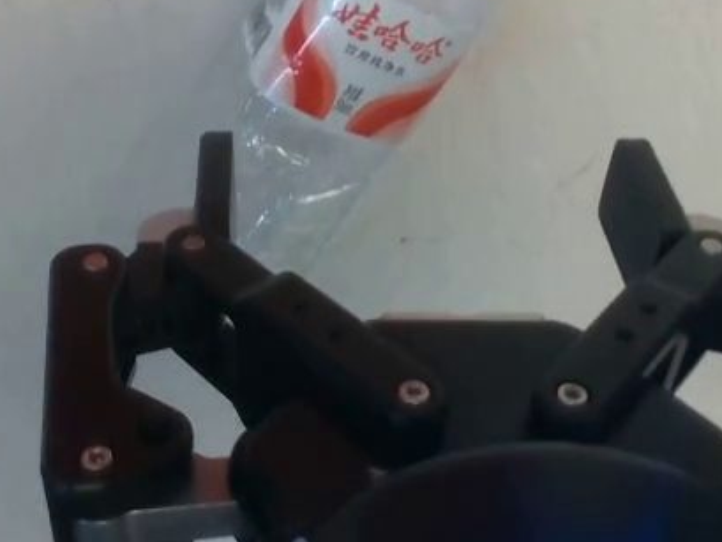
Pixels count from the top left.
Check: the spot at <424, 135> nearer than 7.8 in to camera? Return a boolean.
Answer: false
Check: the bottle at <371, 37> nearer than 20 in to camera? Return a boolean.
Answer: true
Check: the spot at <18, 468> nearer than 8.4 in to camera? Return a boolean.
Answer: false
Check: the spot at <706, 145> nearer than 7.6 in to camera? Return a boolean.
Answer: false
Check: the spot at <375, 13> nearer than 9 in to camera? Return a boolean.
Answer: false
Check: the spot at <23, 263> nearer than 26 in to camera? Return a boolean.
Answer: true
